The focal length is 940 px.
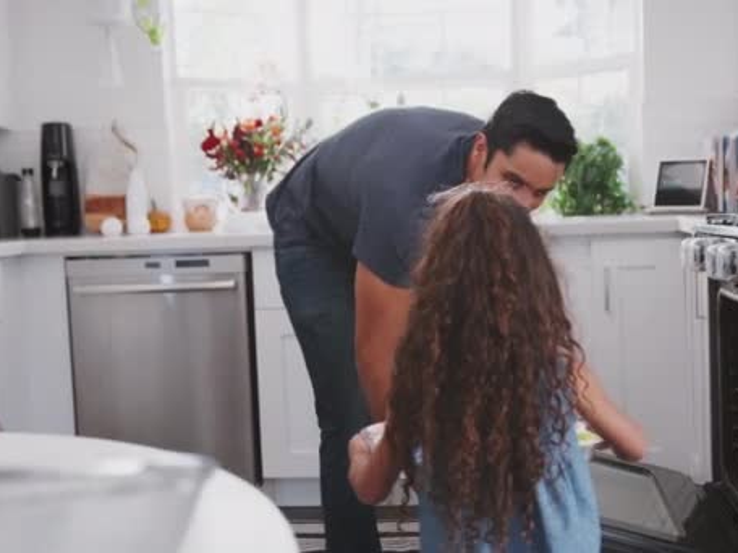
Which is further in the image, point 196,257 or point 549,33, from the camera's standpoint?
point 549,33

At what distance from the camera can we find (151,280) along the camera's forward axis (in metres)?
2.96

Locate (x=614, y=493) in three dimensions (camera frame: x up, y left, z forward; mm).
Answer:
(-527, -594, 2262)

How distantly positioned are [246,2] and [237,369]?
156 cm

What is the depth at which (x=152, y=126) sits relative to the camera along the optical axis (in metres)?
3.52

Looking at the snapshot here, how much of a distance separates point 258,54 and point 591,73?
1.30m

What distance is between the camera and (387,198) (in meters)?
1.42

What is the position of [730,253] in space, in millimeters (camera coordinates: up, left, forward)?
(49, -750, 1927)

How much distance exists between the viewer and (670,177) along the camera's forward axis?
323 cm

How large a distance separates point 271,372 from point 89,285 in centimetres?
64

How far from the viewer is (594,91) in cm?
358

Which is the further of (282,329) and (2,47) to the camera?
(2,47)

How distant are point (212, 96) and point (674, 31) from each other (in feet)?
5.76

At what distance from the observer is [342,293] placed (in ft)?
6.08

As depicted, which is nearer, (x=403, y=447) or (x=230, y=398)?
(x=403, y=447)

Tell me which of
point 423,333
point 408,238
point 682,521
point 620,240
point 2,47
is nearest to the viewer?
point 423,333

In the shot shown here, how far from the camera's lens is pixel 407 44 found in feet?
12.1

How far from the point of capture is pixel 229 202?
3.65 m

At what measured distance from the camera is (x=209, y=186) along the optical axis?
371 centimetres

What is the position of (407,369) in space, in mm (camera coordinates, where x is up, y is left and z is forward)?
(-111, -45, 1122)

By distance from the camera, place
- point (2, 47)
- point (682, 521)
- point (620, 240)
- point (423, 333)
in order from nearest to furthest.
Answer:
point (423, 333) < point (682, 521) < point (620, 240) < point (2, 47)

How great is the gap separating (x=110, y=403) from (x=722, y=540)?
1.86m

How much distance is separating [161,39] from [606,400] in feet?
8.86
